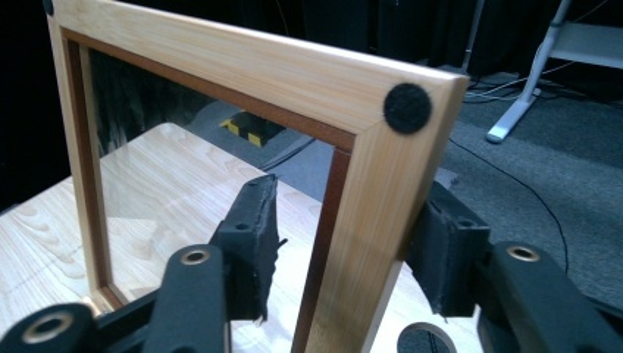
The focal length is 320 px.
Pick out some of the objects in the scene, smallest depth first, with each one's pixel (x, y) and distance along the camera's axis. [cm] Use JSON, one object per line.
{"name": "white metal stand", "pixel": [594, 44], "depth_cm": 129.9}
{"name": "black cable", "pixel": [559, 91], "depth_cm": 159.1}

